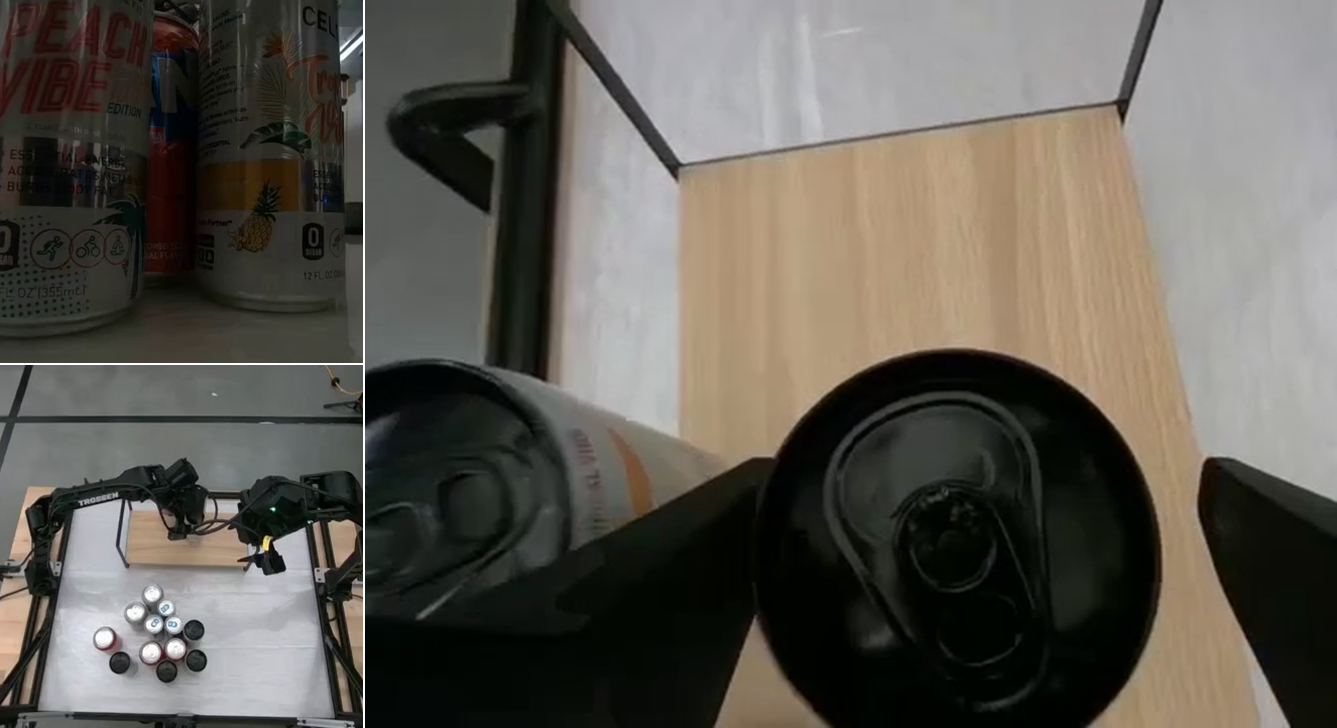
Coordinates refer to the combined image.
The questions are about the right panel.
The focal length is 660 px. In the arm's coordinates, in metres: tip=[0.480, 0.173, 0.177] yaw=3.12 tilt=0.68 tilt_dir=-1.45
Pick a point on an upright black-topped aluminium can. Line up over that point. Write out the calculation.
Upright black-topped aluminium can: at (955, 531)
Spot straight below the gripper: (984, 485)
Error right in the picture ≈ -0.004 m
Error up in the picture ≈ -0.010 m
Picture right, in the arm's axes = (cos(yaw), sin(yaw)) = (cos(3.12), sin(3.12)) = (-1.000, 0.022)
Picture up, in the arm's axes = (-sin(yaw), cos(yaw)) = (-0.022, -1.000)
Move = error right × picture right + error up × picture up = -0.004 × (-1.000, 0.022) + (-0.010) × (-0.022, -1.000) = (0.004, 0.010) m
New position = tip + move = (0.480, 0.173) + (0.004, 0.010) = (0.484, 0.183) m
Distance to move = √(0.004² + 0.010²) = 0.011 m
Already lined up (within 0.02 m)? 0.011 < 0.02, so yes
